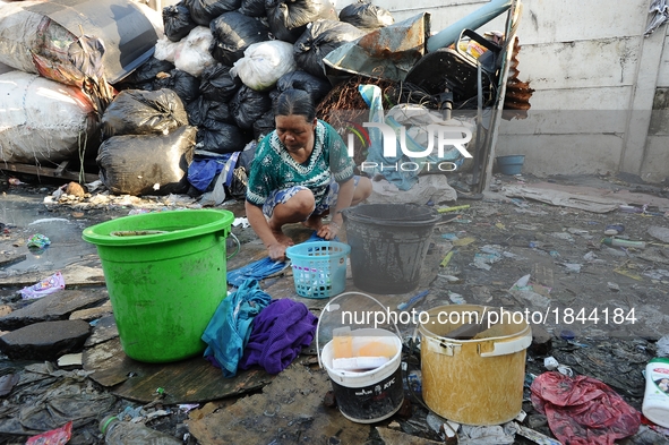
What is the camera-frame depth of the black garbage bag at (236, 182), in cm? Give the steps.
Edge pixels: (242, 166), (235, 198)
True span across the line of sight ≈ 34.7 cm
Apparent span = √((242 - 235)² + (198 - 166)²) = 33 px
Focal length ≈ 410 px
Distance from the camera = focal length · true span / apparent span = 410 · 34.7 / 33 = 431.1 cm
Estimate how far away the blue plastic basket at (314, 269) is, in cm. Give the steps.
Edge pixels: (286, 253), (350, 253)
True span across the line of sight ≈ 32.4 cm
Apparent span = 350 - 286 = 64 px
Distance from the camera = focal length · true span / apparent span = 410 · 32.4 / 64 = 207.6 cm
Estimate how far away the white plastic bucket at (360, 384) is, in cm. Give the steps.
Edge pixels: (362, 328), (362, 423)
True span across the line of sight ≈ 29.6 cm
Apparent span = 423 - 328 = 95 px
Distance from the camera = focal length · true span / apparent span = 410 · 29.6 / 95 = 127.7 cm
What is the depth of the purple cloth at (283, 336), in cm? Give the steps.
Edge pixels: (293, 300), (269, 373)
True span across the line of sight ≈ 30.5 cm
Apparent span = √((293 - 269)² + (373 - 300)²) = 77 px
Distance from the camera = focal length · true span / apparent span = 410 · 30.5 / 77 = 162.4 cm
